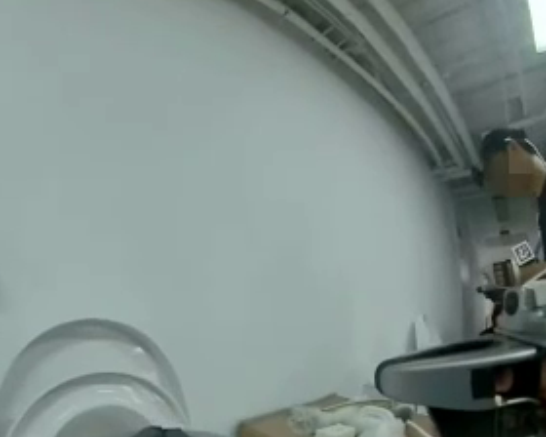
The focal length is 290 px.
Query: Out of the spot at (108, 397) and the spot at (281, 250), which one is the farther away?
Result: spot at (281, 250)
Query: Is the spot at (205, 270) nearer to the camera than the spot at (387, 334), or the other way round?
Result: spot at (205, 270)
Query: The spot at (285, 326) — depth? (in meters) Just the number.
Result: 1.038
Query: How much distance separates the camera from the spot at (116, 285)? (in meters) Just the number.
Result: 0.614
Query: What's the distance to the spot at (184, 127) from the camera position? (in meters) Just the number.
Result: 0.916
